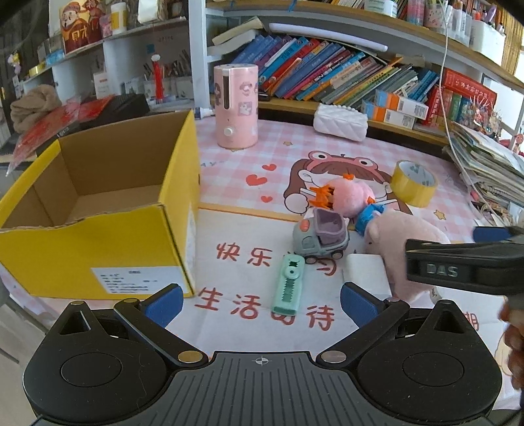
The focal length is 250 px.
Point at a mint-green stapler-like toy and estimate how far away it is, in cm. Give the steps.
Position in the image: (288, 283)
Edge pixels: (277, 282), (302, 287)
Apparent size = sqrt((302 - 277)**2 + (287 - 282)**2) = 25 px
Actual size ~ 2.4 cm
Distance = focal length * actual size / apparent size = 250 * 2.4 / 25 = 24.0 cm
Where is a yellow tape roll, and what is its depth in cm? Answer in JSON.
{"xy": [414, 183], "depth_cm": 32.6}
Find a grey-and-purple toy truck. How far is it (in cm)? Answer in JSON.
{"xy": [323, 238], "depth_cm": 23.7}
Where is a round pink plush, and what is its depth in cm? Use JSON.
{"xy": [350, 197], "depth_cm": 28.2}
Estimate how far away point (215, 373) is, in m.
0.053
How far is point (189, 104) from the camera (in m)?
0.687
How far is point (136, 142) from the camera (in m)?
0.312
